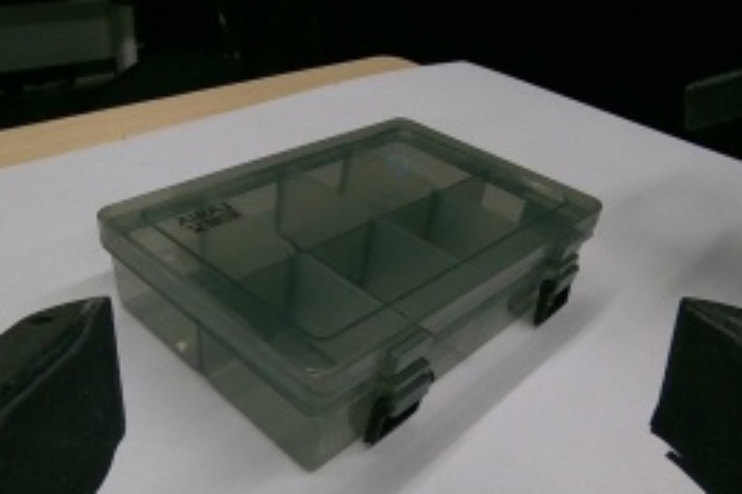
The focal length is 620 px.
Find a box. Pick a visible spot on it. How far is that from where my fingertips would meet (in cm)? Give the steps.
Where the fingertips would meet: at (406, 336), depth: about 11.2 cm
Box: at (298, 275), depth: about 25.3 cm
Ahead = object depth - fingertip depth = 25.3 - 11.2 = 14.1 cm
Right of the fingertips: about -3.1 cm
Down from the fingertips: about -2.2 cm
Distance = sqrt(ahead^2 + right^2 + down^2) = sqrt(14.1^2 + (-3.1)^2 + (-2.2)^2) = 14.6 cm
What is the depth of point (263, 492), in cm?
21.2
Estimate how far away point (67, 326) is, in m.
0.083
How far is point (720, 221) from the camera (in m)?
0.426
